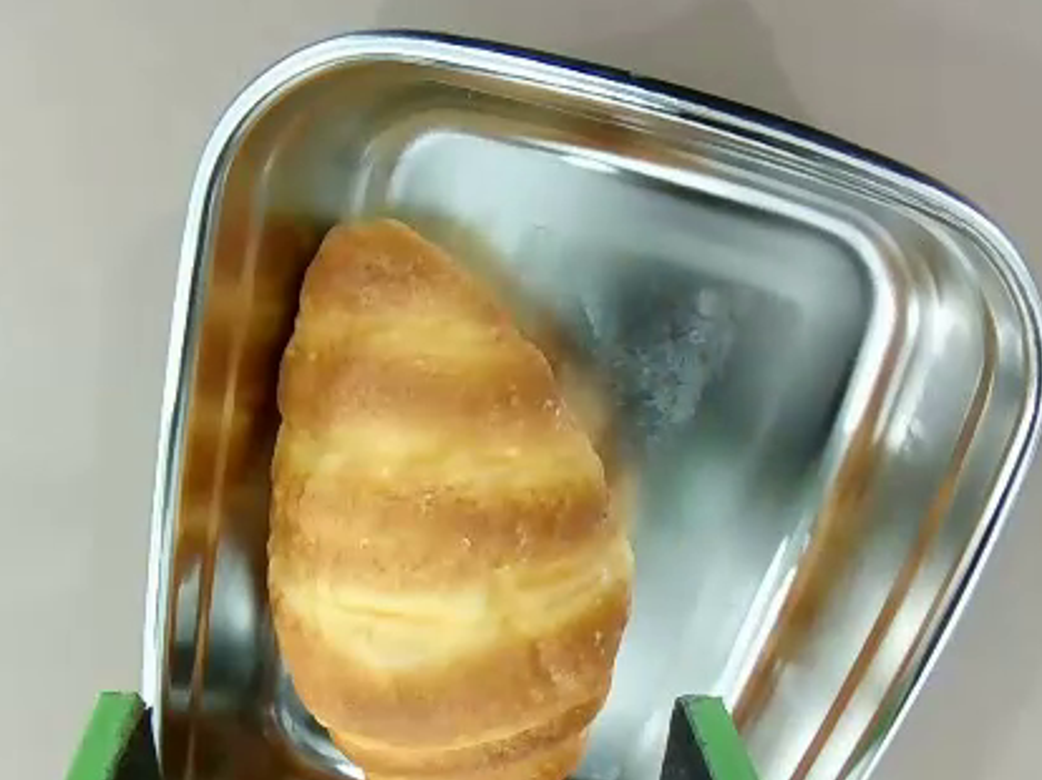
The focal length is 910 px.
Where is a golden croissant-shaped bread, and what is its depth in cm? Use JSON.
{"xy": [451, 559], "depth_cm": 14.7}
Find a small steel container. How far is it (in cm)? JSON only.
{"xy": [799, 338], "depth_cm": 16.2}
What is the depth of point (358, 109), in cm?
14.7
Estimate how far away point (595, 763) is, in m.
0.207
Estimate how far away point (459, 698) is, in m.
0.154
